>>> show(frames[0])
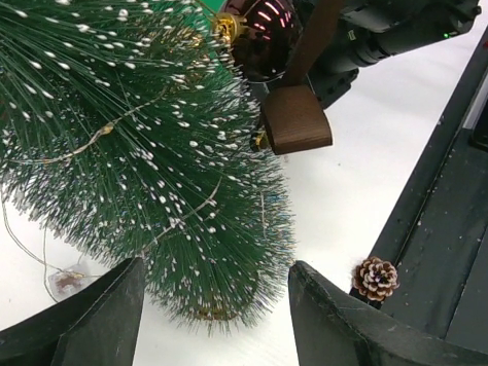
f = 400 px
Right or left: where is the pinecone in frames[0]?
right

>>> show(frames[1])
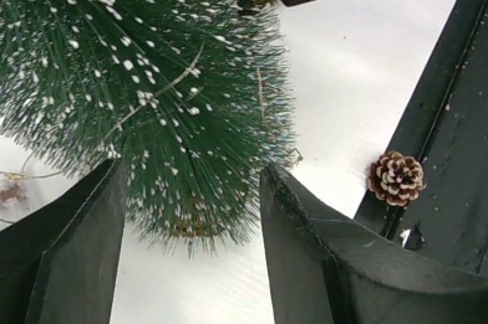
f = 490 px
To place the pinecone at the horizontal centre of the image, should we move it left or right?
left

